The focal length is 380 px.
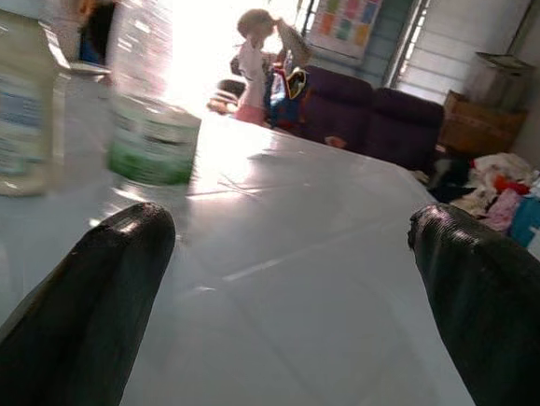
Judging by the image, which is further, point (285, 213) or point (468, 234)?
point (285, 213)

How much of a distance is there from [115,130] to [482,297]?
208 mm

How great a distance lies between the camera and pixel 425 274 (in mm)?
94

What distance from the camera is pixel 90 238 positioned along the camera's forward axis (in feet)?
0.234

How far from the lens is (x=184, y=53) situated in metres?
0.214

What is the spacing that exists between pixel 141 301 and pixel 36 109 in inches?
8.59

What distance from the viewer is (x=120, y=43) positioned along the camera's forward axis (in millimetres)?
210

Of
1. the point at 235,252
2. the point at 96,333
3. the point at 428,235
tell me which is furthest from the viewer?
the point at 235,252

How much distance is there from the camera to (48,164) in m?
0.266

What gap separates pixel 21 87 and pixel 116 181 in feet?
0.270

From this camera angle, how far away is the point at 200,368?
0.561 ft

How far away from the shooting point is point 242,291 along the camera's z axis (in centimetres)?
23.4

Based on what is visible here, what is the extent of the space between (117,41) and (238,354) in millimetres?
181

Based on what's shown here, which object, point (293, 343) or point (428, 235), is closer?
point (428, 235)

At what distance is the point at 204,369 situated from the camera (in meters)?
0.171

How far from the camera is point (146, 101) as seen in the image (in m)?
0.217

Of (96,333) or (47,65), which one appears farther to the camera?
(47,65)

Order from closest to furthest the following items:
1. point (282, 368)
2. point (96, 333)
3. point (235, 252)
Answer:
point (96, 333)
point (282, 368)
point (235, 252)

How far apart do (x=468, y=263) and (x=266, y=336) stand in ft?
0.474

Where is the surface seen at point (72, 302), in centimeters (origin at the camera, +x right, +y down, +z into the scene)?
(-3.2, 1.6, 6.0)

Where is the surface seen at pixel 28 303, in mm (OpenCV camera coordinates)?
(-39, 16, 60)

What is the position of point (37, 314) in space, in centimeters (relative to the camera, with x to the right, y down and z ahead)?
(-3.6, 1.7, 5.8)

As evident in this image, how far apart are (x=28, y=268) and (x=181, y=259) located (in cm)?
8.7
